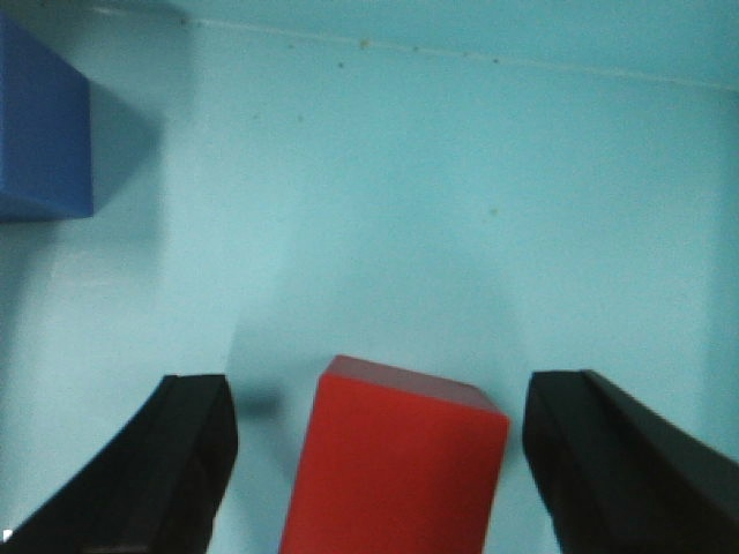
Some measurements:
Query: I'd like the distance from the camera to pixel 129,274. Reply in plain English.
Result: About 14.4cm.
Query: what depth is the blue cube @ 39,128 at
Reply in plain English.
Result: Roughly 12.2cm from the viewpoint.
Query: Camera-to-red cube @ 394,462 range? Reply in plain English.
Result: The red cube @ 394,462 sits about 10.7cm away.
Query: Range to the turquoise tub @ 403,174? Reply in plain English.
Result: I'd say 14.7cm.
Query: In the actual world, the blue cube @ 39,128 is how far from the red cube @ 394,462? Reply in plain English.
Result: Looks like 10.1cm.
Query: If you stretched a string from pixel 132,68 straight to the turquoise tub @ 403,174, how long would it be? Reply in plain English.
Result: Approximately 7.5cm.
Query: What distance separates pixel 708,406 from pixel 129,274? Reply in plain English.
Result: My estimate is 14.9cm.
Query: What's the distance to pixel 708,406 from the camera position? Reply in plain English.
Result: Looks like 14.4cm.
